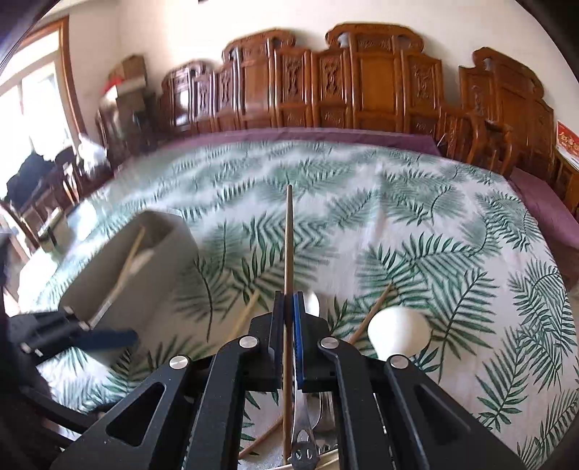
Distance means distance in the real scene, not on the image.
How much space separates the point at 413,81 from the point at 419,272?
1.085 meters

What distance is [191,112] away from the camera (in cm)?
134.8

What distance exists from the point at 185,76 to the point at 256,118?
30.61 inches

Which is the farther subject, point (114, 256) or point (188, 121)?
point (188, 121)

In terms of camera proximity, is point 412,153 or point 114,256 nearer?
point 114,256

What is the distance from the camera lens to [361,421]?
0.042m

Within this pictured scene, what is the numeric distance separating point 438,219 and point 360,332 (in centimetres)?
20.9

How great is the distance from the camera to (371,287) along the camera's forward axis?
204 millimetres

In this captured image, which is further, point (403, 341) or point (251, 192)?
point (251, 192)

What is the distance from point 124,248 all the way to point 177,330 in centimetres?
16.8

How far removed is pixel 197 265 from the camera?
257 mm

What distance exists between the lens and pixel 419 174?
0.365 metres

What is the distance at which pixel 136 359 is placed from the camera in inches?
6.50

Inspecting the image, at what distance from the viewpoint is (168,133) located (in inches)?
60.31

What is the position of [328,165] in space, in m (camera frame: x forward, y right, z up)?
(0.420, 0.080, 0.156)

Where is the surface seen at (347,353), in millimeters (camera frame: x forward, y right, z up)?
(72, 21, -40)

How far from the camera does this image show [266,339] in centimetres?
8.6

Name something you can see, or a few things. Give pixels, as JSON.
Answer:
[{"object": "dark chopstick", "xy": [288, 235]}]
